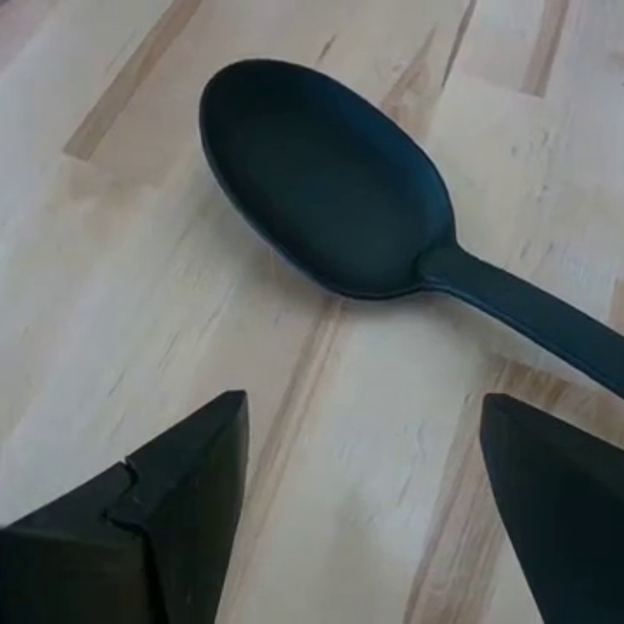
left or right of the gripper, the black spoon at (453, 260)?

right

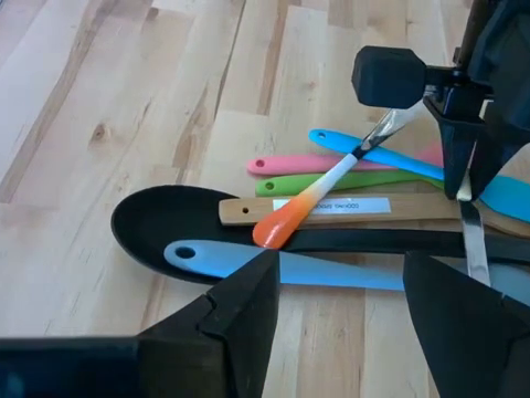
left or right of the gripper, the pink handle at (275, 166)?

left

